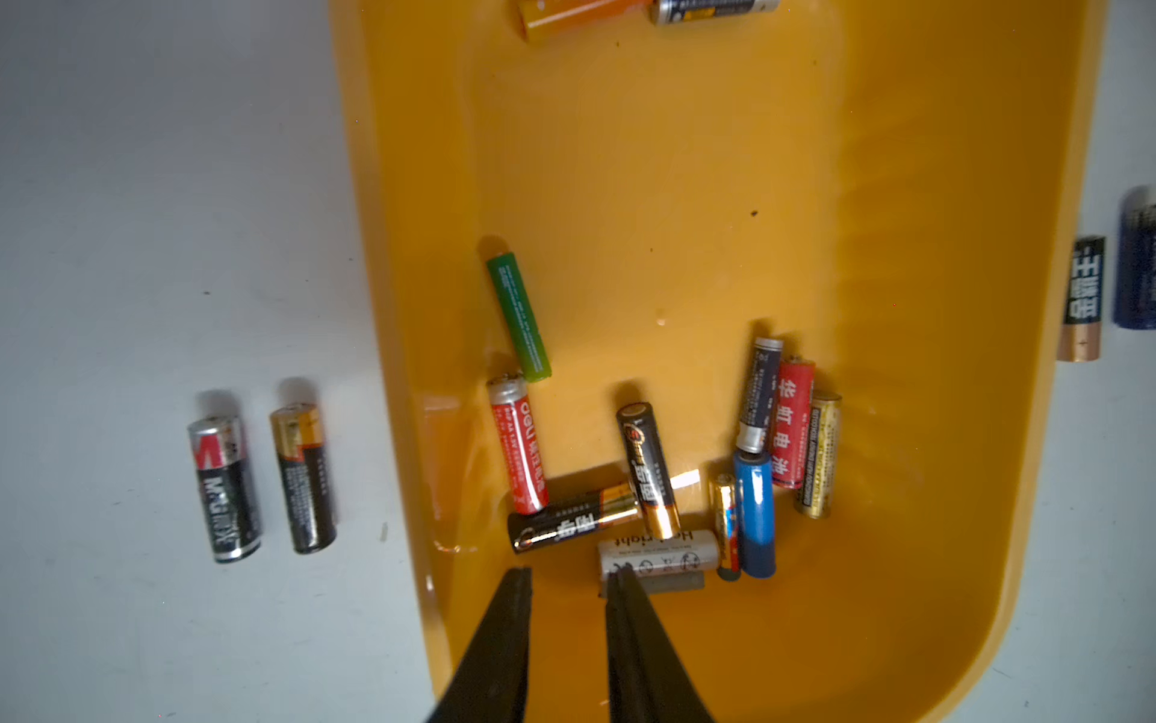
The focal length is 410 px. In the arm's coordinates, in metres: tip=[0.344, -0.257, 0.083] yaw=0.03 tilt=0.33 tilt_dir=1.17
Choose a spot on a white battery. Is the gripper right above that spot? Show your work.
White battery: at (663, 553)
Where the gripper would land: (549, 462)
Gap right in the image ~ 0.043 m
Gap up in the image ~ -0.032 m
Image right, in the arm's axes = (cos(yaw), sin(yaw)) = (cos(0.03), sin(0.03)) = (1.000, 0.030)
Image up, in the arm's axes = (-sin(yaw), cos(yaw)) = (-0.030, 1.000)
Move = gap right * image right + gap up * image up = 0.043 * (1.000, 0.030) + (-0.032) * (-0.030, 1.000) = (0.044, -0.031) m
Target = tip + move = (0.344, -0.257) + (0.044, -0.031) = (0.388, -0.288) m
Distance to move = sqrt(0.044**2 + (-0.031)**2) = 0.054 m
Lined up (within 0.02 m)? 0.054 >= 0.02, so no
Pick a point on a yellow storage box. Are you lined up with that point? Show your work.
Yellow storage box: at (939, 438)
Where the gripper would land: (549, 462)
Gap right in the image ~ 0.124 m
Gap up in the image ~ 0.017 m
Image right, in the arm's axes = (cos(yaw), sin(yaw)) = (cos(0.03), sin(0.03)) = (1.000, 0.030)
Image up, in the arm's axes = (-sin(yaw), cos(yaw)) = (-0.030, 1.000)
Move = gap right * image right + gap up * image up = 0.124 * (1.000, 0.030) + 0.017 * (-0.030, 1.000) = (0.123, 0.021) m
Target = tip + move = (0.344, -0.257) + (0.123, 0.021) = (0.467, -0.236) m
Distance to move = sqrt(0.123**2 + 0.021**2) = 0.125 m
Lined up (within 0.02 m)? 0.125 >= 0.02, so no
